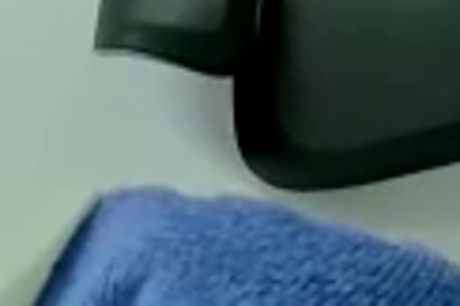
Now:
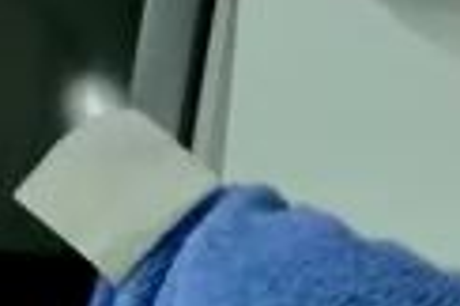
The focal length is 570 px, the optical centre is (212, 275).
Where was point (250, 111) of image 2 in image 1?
out of view
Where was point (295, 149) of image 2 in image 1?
out of view
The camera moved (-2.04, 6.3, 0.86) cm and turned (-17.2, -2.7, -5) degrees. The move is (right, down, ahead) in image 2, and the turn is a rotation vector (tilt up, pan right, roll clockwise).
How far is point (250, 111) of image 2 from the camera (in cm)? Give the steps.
Same point in image 1: out of view, so can't triangulate
Estimated depth ≈ 51.9 cm
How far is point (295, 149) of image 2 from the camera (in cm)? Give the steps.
Same point in image 1: out of view, so can't triangulate
Estimated depth ≈ 51.5 cm
